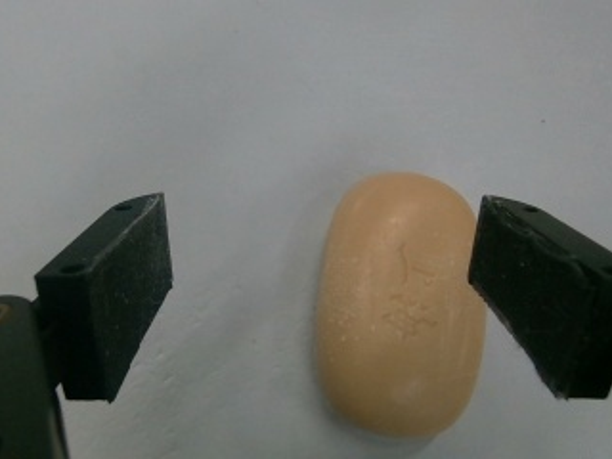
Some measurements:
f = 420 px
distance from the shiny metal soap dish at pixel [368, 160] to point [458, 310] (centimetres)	Not in view.
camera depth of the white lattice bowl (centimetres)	Not in frame.
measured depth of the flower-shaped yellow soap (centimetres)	No flower-shaped yellow soap in view.
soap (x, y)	[402, 306]
